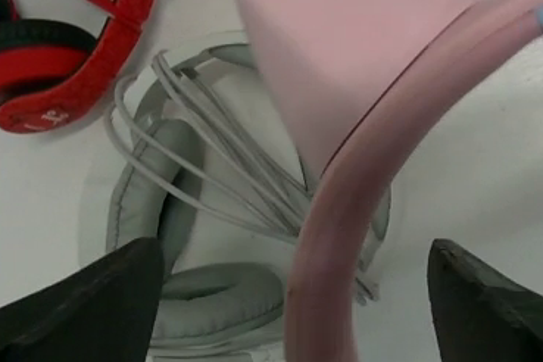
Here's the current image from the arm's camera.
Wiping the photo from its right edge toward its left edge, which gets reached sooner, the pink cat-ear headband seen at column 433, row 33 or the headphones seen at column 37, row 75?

the pink cat-ear headband

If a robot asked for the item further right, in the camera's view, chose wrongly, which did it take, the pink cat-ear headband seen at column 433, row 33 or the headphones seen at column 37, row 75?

the headphones

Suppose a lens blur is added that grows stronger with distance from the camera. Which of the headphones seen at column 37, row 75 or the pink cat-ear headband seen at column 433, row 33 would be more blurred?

the headphones

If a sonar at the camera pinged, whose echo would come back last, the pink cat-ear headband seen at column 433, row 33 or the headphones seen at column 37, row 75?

the headphones

